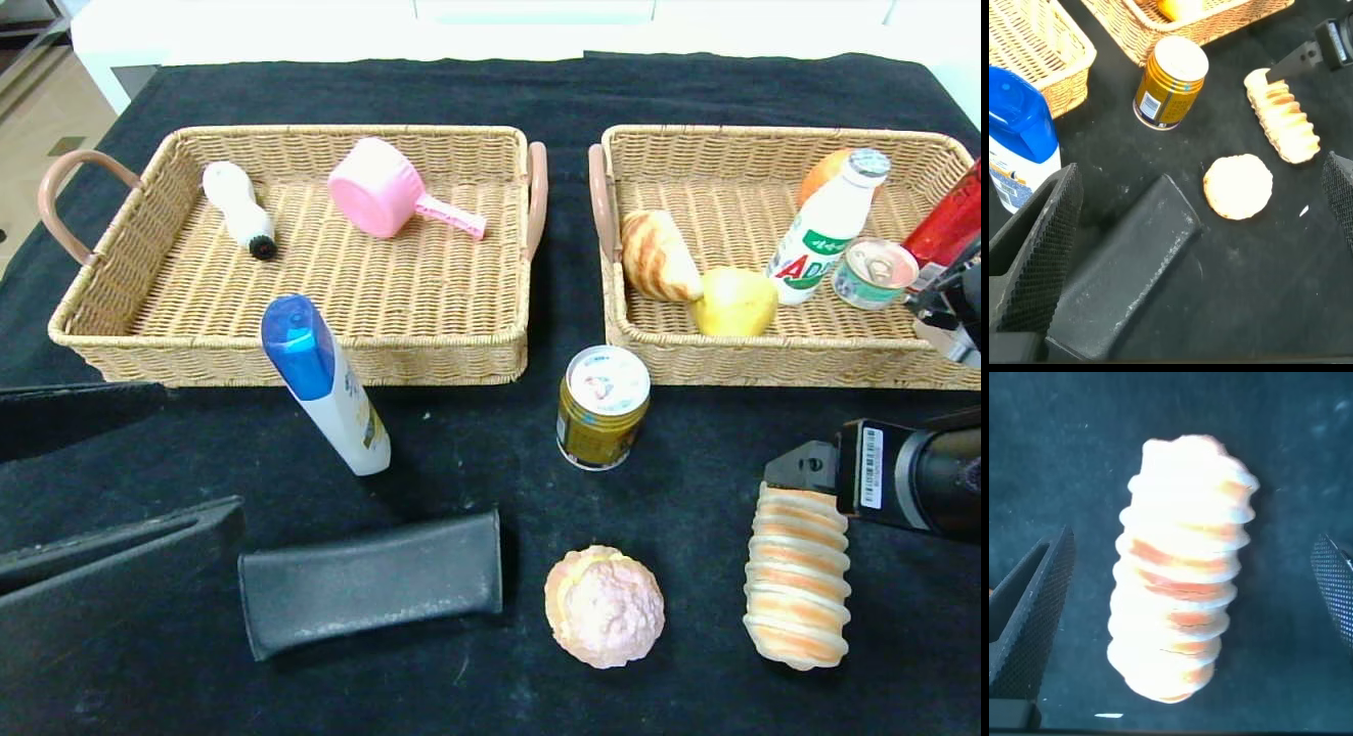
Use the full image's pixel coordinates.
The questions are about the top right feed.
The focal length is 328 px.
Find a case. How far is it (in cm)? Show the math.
Position in the image: (1125, 263)
Edges: (1096, 251), (1151, 290)
Apparent span = sqrt((1151 - 1096)^2 + (290 - 251)^2) = 67 px
Physical span ≈ 6.0 cm
Distance from the camera = focal length * physical span / apparent span = 328 * 6.0 / 67 = 29.4 cm
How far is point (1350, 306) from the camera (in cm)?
39.0
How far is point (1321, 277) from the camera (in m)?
0.393
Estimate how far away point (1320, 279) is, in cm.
39.1
